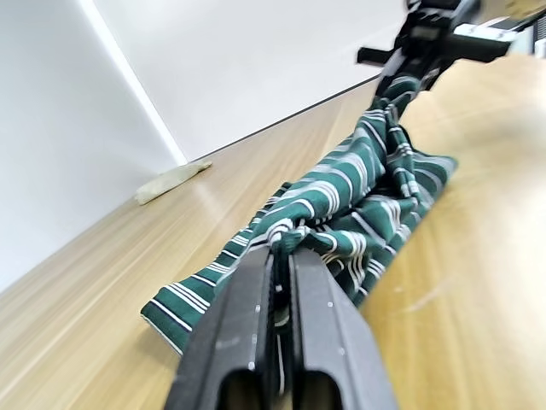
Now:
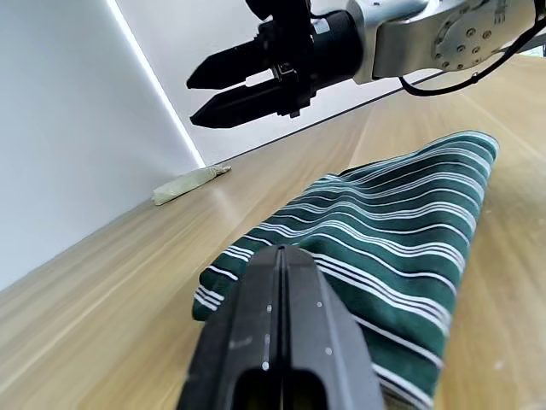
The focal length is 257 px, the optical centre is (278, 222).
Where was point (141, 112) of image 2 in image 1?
[118, 111]
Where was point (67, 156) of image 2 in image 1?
[49, 158]
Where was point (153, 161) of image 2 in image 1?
[133, 158]
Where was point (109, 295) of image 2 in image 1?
[112, 282]
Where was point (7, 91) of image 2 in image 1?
out of view
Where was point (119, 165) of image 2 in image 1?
[101, 164]
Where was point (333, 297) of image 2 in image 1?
on the gripper
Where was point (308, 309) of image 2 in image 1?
on the gripper
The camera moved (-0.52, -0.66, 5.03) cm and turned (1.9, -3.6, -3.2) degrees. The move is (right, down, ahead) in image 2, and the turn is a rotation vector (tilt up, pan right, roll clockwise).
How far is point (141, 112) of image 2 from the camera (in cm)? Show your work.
Match in image 1: (118, 111)
Lens distortion: small
Without the rotation = (118, 111) rotated by (-1.9, 3.6, 3.2) degrees = (147, 117)
Disparity in x = 147 − 141 = 6 px, too small to triangulate
Depth by eye ≈ 81.4 cm
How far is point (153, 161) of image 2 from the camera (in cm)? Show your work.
Match in image 1: (133, 158)
Lens distortion: small
Without the rotation = (133, 158) rotated by (-1.9, 3.6, 3.2) degrees = (158, 162)
Disparity in x = 158 − 153 = 5 px, too small to triangulate
Depth by eye ≈ 82.5 cm
